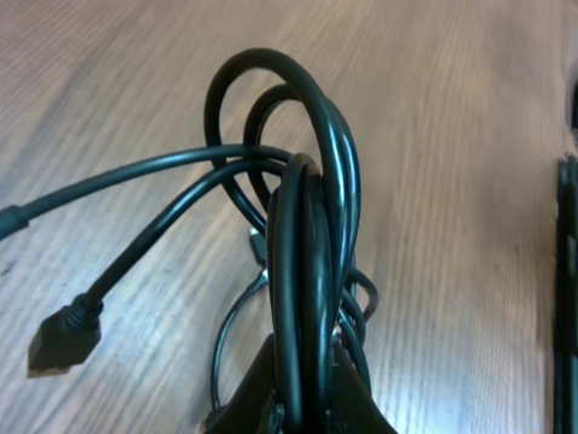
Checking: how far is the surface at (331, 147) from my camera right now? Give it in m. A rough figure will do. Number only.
0.08
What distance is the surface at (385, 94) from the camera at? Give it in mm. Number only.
417
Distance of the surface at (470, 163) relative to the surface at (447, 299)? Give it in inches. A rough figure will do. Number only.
6
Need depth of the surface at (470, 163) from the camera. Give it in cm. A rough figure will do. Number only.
42
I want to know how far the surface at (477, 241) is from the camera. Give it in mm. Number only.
378
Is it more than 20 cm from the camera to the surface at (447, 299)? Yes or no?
Yes
